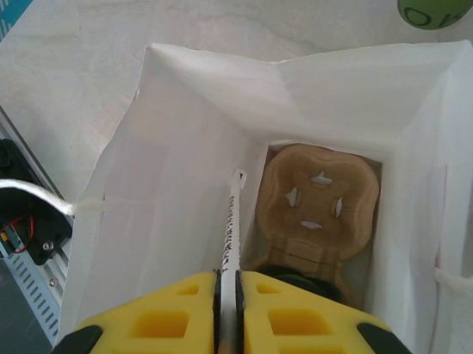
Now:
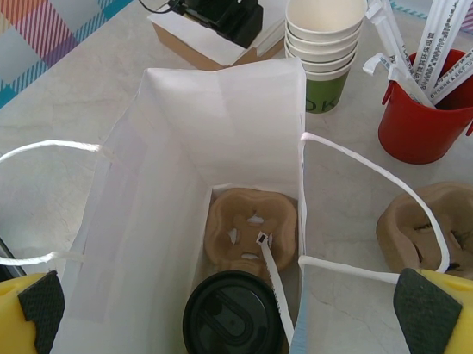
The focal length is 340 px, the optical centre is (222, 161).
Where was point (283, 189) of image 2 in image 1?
[363, 151]
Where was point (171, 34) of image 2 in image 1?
out of view
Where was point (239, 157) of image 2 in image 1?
[307, 132]
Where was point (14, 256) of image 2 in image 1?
[58, 191]
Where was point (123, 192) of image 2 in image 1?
[131, 236]
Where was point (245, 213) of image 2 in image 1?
[310, 171]
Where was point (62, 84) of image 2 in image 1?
out of view
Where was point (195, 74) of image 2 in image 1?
[235, 58]
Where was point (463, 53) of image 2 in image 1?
out of view
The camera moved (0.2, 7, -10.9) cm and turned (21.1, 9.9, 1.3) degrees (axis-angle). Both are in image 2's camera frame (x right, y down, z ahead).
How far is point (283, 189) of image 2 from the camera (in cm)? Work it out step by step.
In image 1: (363, 151)
Lens distortion: small
With the camera's turn undone = (363, 151) rotated by (-21.1, -9.9, -1.3) degrees = (305, 275)
Shift in y = 275 − 189 = 86 px
Pixels from centre = 275 − 161 = 114 px
Depth = (focal length × move down − pixels from centre × move ahead) / shift = (340 × 7 − 114 × (-10.9)) / 86 = (2380 − (-1242.6)) / 86 = 3622.6 / 86 = 42.1 cm
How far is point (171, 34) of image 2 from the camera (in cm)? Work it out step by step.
In image 1: out of view, so can't triangulate
Depth ≈ 58.4 cm
